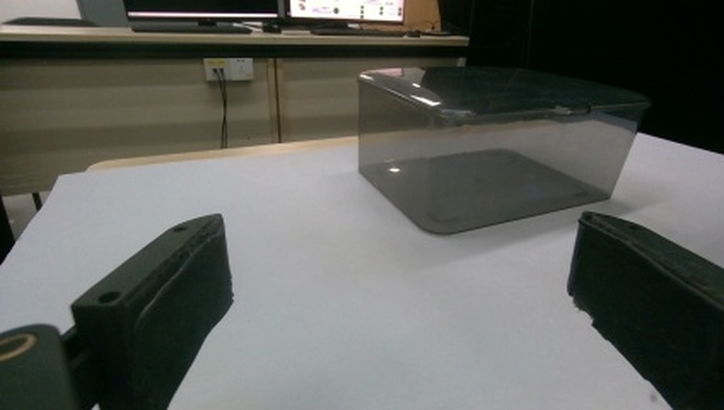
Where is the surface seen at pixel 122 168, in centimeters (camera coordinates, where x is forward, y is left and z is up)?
(39.4, 25.8, 4.0)

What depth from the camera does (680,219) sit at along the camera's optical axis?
34.3 centimetres

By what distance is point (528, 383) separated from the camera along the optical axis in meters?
0.183

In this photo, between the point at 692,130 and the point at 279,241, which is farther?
the point at 692,130

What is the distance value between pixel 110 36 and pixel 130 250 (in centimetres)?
121.4

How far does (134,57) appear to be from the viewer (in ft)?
4.004

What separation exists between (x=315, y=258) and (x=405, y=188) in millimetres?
102

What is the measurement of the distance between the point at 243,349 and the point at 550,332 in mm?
172

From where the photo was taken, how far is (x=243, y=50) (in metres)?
1.339

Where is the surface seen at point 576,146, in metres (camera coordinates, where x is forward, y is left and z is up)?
(0.309, -0.179, 0.050)

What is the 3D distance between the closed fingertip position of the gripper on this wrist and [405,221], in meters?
0.206

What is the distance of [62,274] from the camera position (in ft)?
0.793

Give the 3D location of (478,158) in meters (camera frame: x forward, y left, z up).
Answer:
(0.273, -0.086, 0.035)

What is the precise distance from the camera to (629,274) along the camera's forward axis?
75 mm

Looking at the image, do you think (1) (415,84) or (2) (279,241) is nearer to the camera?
(2) (279,241)

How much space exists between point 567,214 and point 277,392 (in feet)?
0.967

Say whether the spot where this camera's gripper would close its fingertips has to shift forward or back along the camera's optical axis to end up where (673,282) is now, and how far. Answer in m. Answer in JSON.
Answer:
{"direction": "back", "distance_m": 0.048}

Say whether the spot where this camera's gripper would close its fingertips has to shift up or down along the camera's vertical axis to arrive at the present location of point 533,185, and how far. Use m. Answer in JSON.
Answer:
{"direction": "up", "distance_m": 0.024}

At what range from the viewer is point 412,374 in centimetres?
18.5

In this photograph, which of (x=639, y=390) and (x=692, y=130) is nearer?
(x=639, y=390)

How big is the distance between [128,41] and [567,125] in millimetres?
1354

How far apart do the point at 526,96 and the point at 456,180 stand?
92 mm

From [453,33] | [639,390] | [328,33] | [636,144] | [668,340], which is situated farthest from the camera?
[453,33]

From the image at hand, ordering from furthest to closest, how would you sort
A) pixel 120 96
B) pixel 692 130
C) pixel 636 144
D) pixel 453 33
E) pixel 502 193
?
pixel 453 33 → pixel 120 96 → pixel 692 130 → pixel 636 144 → pixel 502 193

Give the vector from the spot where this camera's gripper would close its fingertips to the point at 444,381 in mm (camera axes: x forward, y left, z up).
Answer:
(68, -31, -79)

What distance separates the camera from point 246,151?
0.506 meters

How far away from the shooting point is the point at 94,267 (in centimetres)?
25.0
